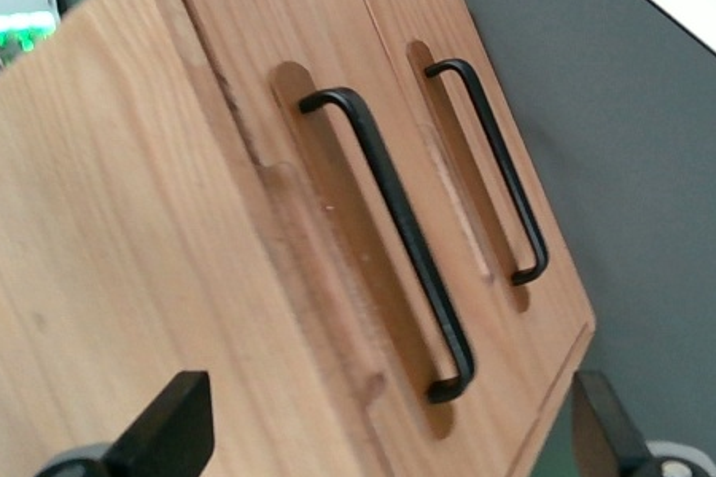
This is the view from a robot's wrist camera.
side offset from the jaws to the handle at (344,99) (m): left 0.029
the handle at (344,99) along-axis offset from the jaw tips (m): 0.148
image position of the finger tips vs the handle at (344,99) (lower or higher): lower
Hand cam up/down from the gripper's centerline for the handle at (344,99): up
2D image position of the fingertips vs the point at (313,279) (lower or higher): lower
